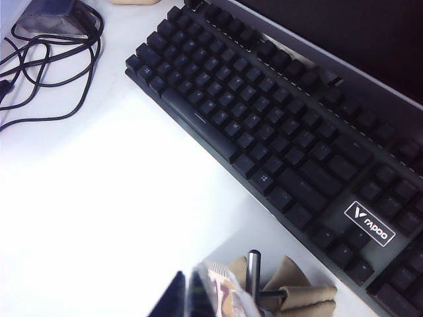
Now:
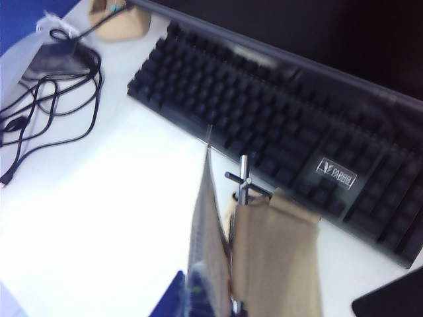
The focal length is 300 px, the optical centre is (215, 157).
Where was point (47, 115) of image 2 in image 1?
[33, 84]
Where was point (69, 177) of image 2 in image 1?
[45, 161]
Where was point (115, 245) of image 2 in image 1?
[82, 254]
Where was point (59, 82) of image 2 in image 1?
[52, 45]
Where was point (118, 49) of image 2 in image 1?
[125, 14]
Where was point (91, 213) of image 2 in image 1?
[62, 210]
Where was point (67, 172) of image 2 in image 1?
[43, 155]
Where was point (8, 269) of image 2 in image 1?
out of view
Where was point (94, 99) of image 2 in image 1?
[87, 72]
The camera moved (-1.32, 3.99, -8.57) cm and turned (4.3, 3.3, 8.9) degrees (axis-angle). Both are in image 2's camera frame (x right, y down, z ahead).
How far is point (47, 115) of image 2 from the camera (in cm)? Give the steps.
In image 1: (33, 84)
Lens distortion: small
With the camera's turn undone = (33, 84) rotated by (-4.3, -3.3, -8.9) degrees = (3, 136)
Disparity in x = 3 - 47 = -44 px
Pixels from centre = 3 - 215 = -212 px
Depth = (focal length * move right - pixels from centre * move ahead) / disparity = (300 * (-1.32) - (-212) * (-8.57)) / (-44) = (-396 - 1816.84) / (-44) = -2212.84 / (-44) = 50.3 cm
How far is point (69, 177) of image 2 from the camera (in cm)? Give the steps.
In image 1: (45, 161)
Lens distortion: small
With the camera's turn undone = (45, 161) rotated by (-4.3, -3.3, -8.9) degrees = (25, 213)
Disparity in x = 25 - 69 = -44 px
Pixels from centre = 25 - 215 = -190 px
Depth = (focal length * move right - pixels from centre * move ahead) / disparity = (300 * (-1.32) - (-190) * (-8.57)) / (-44) = (-396 - 1628.3) / (-44) = -2024.3 / (-44) = 46.0 cm
